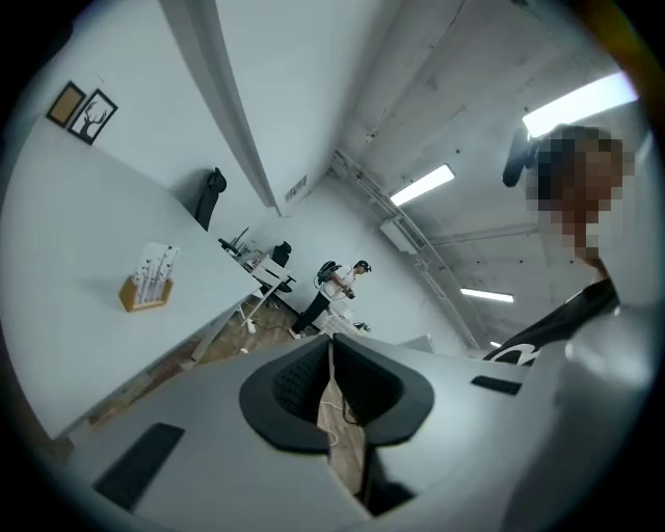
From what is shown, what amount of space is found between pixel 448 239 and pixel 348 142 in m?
2.622

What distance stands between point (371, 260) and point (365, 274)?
36.4 centimetres

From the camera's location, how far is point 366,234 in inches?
137.02

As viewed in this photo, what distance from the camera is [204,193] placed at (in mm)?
834

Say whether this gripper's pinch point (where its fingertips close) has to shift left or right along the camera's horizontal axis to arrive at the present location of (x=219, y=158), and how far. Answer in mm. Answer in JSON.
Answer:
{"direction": "left", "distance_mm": 886}

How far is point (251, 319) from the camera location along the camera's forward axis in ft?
5.947

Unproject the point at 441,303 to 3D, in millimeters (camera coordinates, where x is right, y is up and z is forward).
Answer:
(3208, -1206, 3934)

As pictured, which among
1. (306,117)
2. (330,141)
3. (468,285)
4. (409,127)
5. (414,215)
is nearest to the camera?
(306,117)

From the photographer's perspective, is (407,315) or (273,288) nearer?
(273,288)

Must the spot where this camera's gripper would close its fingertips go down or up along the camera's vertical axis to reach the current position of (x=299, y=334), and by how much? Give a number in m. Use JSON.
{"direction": "down", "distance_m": 1.141}

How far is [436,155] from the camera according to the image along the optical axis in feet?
5.373

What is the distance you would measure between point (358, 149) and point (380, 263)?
2405 mm

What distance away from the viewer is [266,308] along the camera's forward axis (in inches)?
96.23

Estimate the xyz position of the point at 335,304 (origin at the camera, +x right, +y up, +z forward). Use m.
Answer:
(0.076, -0.729, 2.630)

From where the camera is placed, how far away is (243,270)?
2.822ft

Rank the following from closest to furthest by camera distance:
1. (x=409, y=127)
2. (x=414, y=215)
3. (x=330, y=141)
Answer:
(x=409, y=127), (x=330, y=141), (x=414, y=215)

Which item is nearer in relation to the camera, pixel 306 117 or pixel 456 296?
pixel 306 117

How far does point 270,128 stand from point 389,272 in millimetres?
3464

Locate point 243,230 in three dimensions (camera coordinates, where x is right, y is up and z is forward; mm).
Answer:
(-1367, 511, 2259)

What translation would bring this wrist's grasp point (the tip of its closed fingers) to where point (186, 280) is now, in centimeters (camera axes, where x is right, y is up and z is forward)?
(-44.6, 0.0, 26.7)

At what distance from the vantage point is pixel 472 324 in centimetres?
396.8

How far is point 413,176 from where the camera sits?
7.172 ft

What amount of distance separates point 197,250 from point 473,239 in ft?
11.533

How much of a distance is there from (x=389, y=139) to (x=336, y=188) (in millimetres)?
1652

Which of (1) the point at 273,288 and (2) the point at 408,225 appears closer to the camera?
(1) the point at 273,288

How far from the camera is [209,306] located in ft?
1.228

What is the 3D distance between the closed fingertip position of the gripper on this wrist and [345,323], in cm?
216.5
